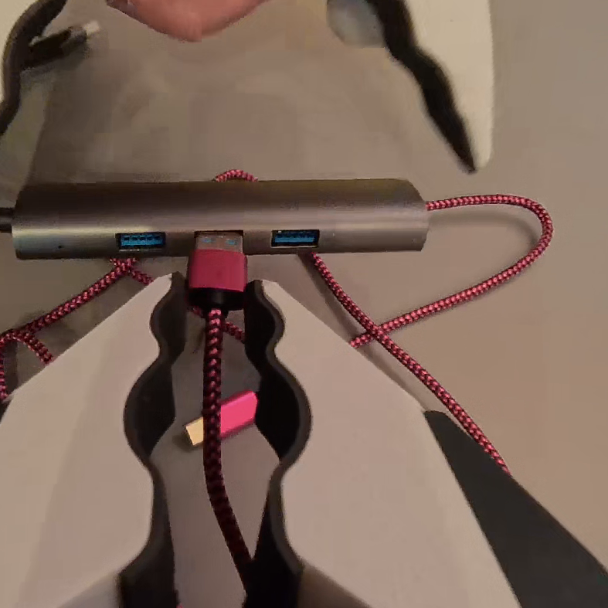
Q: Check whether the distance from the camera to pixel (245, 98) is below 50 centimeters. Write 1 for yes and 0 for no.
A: 1
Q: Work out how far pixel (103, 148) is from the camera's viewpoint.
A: 25.4 centimeters
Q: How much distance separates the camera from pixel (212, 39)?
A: 30.9 centimeters
